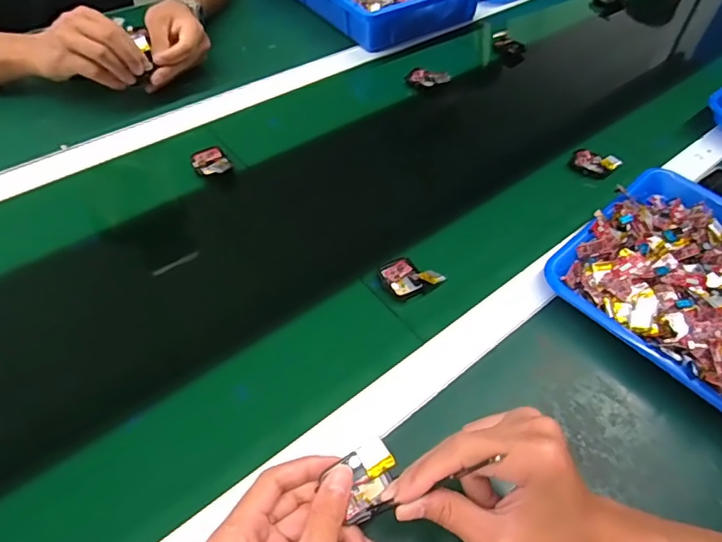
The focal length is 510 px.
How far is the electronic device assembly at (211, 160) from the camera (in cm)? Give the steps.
Opposite edges: (193, 169), (227, 157)
Real size ≈ 4.0 cm
Size in pixels = √((227 − 193)² + (169 − 157)²) = 36 px
Distance from the camera = focal length × real size ÷ size in pixels = 510 × 4.0 ÷ 36 = 56.7 cm
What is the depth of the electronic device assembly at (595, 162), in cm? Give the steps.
Opposite edges: (570, 156), (618, 168)
Real size ≈ 6.0 cm
Size in pixels = √((618 − 570)² + (168 − 156)²) = 49 px
Distance from the camera = focal length × real size ÷ size in pixels = 510 × 6.0 ÷ 49 = 62.4 cm
